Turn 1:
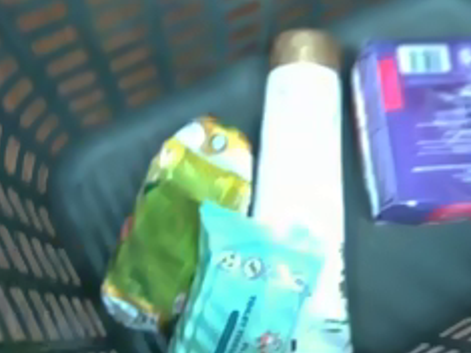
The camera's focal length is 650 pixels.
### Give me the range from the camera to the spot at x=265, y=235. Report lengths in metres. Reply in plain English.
The image puts the spot at x=265, y=235 at a depth of 0.394 m.

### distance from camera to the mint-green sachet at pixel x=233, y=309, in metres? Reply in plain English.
The camera's distance to the mint-green sachet at pixel x=233, y=309 comes out to 0.384 m.

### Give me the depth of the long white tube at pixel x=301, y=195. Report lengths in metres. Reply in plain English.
From where the picture was taken, the long white tube at pixel x=301, y=195 is about 0.428 m away.

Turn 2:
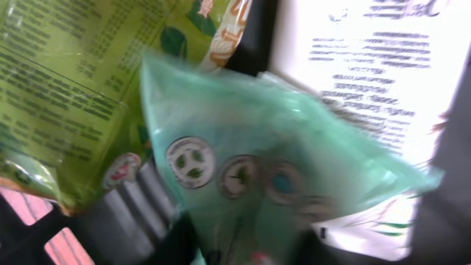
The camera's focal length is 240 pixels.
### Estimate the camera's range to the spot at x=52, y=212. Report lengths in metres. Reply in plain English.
From the lens, the spot at x=52, y=212 is about 0.108 m away.

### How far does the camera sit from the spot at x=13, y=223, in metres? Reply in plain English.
The distance between the lens and the spot at x=13, y=223 is 0.094 m.

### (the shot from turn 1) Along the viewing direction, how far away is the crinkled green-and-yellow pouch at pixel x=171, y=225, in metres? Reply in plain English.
The crinkled green-and-yellow pouch at pixel x=171, y=225 sits 0.399 m from the camera.

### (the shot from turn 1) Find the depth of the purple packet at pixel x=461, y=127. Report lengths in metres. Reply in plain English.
Along the camera's viewing axis, the purple packet at pixel x=461, y=127 is 0.410 m out.

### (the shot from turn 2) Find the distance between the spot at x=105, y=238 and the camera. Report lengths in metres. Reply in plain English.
From where the picture was taken, the spot at x=105, y=238 is about 0.123 m away.

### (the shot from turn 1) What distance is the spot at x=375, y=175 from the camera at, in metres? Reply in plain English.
The distance from the camera to the spot at x=375, y=175 is 0.425 m.

